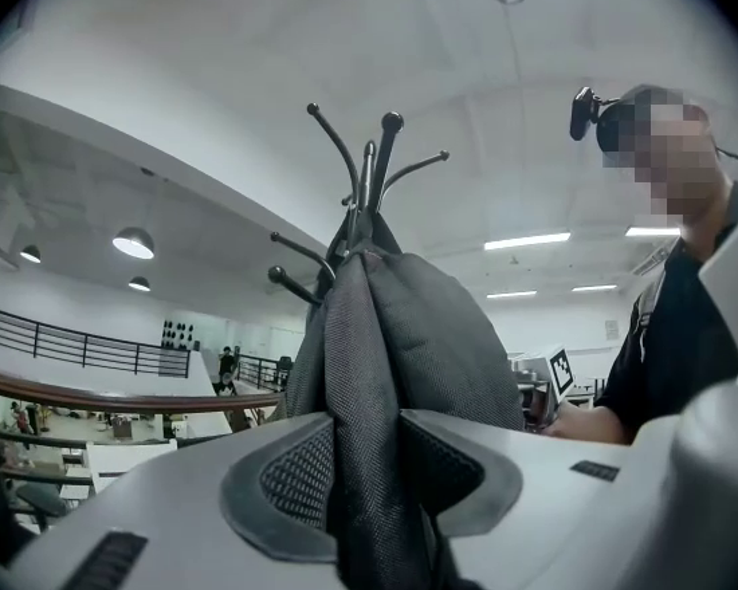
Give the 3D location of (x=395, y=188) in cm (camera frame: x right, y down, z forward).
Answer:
(38.0, -157.1, 280.9)

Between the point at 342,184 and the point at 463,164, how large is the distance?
1.636 metres

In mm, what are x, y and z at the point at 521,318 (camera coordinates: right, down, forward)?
(4277, 592, 4887)

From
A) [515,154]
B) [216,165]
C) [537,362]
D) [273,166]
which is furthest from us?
[515,154]

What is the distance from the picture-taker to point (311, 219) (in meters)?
1.511

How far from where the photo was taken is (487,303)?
5.526m

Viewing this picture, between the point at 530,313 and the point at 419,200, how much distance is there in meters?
4.562

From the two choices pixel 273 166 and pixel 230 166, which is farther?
pixel 273 166

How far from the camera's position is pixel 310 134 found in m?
1.618

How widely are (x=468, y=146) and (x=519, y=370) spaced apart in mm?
2821

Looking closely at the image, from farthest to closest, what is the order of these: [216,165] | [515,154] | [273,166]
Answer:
1. [515,154]
2. [273,166]
3. [216,165]

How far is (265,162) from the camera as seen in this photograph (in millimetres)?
1236

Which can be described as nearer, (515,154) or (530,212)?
(515,154)

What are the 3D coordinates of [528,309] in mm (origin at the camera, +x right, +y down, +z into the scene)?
(4454, 322, 4828)

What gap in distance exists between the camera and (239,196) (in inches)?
42.13

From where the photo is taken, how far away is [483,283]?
493.3 cm

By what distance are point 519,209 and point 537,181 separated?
1.942ft

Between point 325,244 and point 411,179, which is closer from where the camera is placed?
point 325,244

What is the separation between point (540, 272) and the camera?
3.933 meters

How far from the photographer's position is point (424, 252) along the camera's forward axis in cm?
413.6

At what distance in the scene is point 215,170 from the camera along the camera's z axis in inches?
36.57

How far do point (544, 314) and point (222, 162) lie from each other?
6852 millimetres

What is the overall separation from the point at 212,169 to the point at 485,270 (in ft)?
16.315
